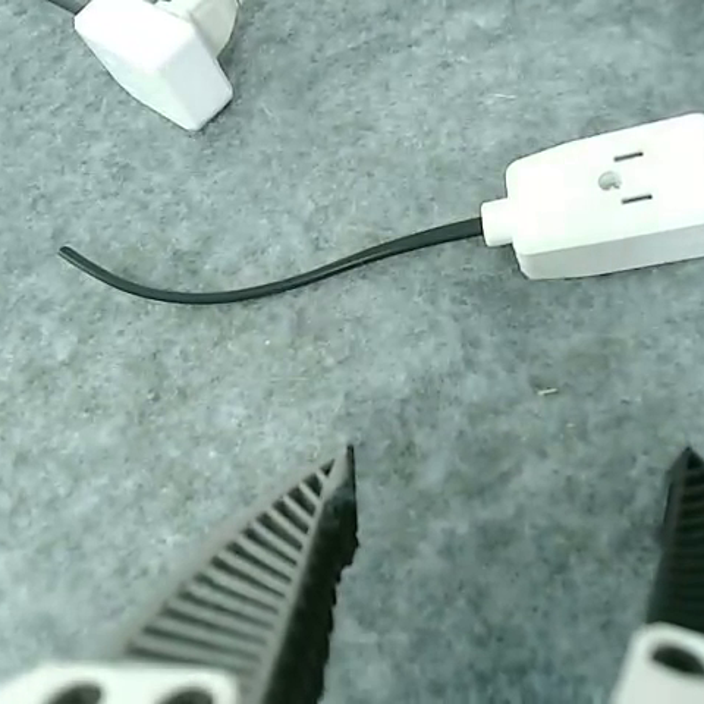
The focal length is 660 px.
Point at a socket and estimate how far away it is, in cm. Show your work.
Position in the image: (615, 198)
Endpoints: (589, 138), (620, 270)
Span in pixels = √((620 − 589)² + (270 − 138)²) = 136 px
Physical span ≈ 3.3 cm
Depth = focal length × physical span / span in pixels = 660 × 3.3 / 136 = 16.0 cm
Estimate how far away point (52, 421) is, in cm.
18.6
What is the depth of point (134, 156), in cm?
21.7
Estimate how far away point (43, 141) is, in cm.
22.9
